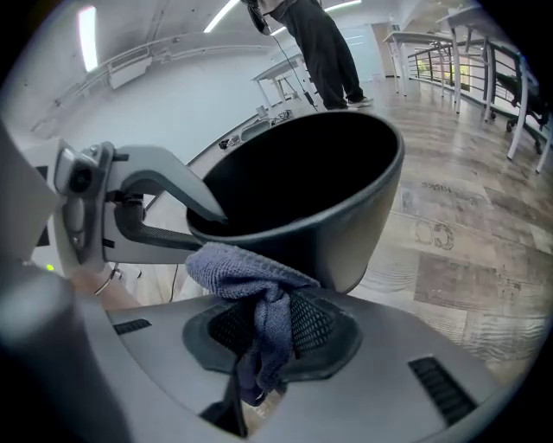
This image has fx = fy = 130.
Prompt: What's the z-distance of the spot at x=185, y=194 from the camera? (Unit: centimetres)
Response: 9.2

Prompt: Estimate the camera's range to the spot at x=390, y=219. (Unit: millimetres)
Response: 255

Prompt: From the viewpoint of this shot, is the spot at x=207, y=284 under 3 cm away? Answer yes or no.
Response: no

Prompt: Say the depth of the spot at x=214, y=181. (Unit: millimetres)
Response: 186

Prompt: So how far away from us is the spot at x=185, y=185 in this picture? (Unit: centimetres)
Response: 9.1

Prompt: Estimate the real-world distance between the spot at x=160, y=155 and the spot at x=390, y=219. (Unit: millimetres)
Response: 411

